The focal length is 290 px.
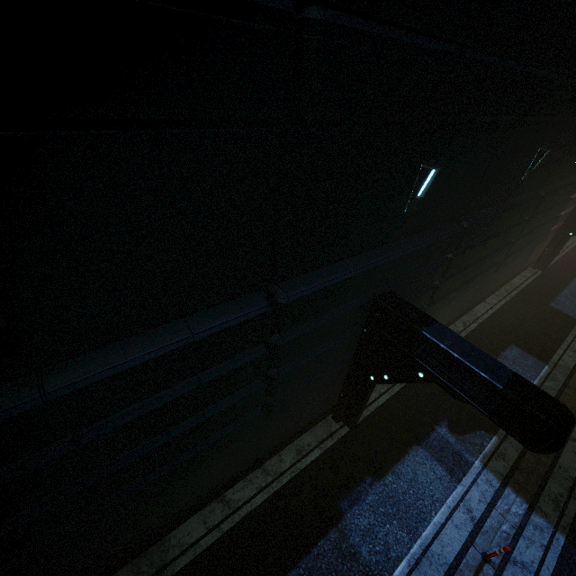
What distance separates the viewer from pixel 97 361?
3152 millimetres

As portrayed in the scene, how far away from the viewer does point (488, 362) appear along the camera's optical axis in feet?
16.5

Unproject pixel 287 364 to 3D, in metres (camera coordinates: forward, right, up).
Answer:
(5.69, -0.01, -1.52)

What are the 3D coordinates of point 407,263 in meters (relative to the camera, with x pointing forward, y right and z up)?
(6.33, 2.62, 0.54)

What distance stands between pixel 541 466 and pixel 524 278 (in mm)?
12569

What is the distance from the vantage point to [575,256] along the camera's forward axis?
20562 mm

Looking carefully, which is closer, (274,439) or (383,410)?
(274,439)

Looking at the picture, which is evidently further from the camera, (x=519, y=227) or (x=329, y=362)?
(x=519, y=227)

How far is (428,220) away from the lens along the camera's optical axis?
6.34m

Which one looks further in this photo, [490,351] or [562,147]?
[490,351]

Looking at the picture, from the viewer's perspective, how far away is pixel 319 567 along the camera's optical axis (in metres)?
6.38

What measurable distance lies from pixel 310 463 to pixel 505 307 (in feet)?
43.2

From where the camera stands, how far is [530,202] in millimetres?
9867

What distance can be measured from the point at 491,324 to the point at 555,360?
259cm

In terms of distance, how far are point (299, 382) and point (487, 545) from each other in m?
6.24

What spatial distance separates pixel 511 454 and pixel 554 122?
9.61m

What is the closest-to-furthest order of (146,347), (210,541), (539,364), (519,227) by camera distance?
(146,347) < (210,541) < (519,227) < (539,364)

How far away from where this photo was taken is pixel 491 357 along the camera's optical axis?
5.12 meters

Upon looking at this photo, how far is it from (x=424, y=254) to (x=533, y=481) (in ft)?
24.8

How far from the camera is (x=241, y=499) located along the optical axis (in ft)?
23.7

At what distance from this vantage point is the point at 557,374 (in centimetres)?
1155

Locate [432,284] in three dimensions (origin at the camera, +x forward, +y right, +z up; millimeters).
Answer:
(8492, 4259, 93)

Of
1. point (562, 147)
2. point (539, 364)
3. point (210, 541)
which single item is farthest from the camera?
point (539, 364)
